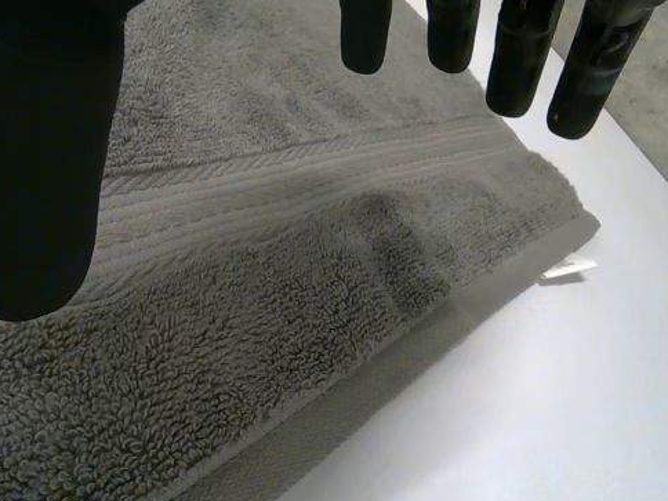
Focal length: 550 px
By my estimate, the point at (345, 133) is 25 centimetres from the camera.
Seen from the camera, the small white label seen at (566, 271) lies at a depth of 30 centimetres.
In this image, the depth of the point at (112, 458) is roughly 12 centimetres.
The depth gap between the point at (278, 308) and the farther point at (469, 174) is 13 centimetres.
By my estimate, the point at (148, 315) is 15 centimetres from the camera.
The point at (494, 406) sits 20 centimetres from the camera.
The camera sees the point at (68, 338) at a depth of 13 centimetres.
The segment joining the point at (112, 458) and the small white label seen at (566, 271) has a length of 25 centimetres.
